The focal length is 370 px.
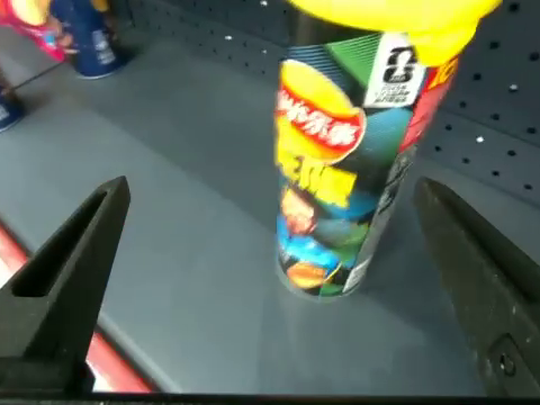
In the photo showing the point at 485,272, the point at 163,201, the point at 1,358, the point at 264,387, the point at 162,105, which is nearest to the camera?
the point at 1,358

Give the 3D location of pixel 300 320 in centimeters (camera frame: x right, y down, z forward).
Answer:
(2.1, 8.1, 25.6)

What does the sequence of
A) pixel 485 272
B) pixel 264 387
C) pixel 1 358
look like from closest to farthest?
pixel 1 358
pixel 485 272
pixel 264 387

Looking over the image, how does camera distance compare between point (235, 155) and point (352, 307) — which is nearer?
point (352, 307)

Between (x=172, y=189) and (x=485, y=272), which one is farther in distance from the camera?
(x=172, y=189)

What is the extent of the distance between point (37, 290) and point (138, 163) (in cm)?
28.5

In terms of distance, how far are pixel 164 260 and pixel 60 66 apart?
0.321 meters

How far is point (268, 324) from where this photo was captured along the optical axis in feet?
0.835

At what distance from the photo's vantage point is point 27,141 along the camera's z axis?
0.363 meters

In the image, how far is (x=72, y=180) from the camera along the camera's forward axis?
0.332 meters

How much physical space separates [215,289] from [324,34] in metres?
0.202

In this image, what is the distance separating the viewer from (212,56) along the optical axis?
461 mm

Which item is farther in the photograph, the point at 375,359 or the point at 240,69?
the point at 240,69

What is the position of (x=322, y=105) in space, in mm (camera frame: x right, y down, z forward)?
(19, -35, 135)

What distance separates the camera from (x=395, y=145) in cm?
14.6

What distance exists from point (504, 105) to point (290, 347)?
23.9cm

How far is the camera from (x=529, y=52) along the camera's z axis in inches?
10.46

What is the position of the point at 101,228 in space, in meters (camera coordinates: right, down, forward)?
(-0.047, 0.007, 0.099)

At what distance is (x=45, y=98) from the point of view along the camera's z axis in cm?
40.5

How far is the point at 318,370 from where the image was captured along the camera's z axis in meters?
0.235

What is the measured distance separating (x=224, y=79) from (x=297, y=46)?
0.329 m

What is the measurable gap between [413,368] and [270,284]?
0.346 ft

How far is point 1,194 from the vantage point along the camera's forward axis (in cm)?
32.0
